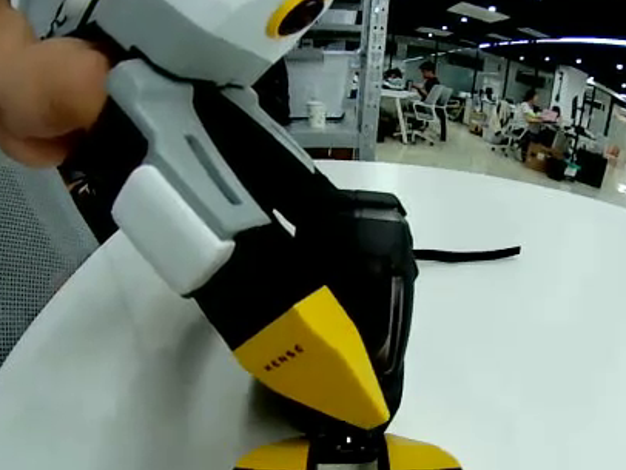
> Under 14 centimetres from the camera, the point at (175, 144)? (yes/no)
yes
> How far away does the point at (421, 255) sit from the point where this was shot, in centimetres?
24.3 centimetres.
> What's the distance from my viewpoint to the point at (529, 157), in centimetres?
Roughly 364.7 centimetres from the viewpoint.
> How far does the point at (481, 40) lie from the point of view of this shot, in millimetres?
Depth: 4868 millimetres.
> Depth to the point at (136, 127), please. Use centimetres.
I'd say 7.3 centimetres.
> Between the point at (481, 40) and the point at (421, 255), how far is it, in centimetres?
About 674.1 centimetres, straight-line.
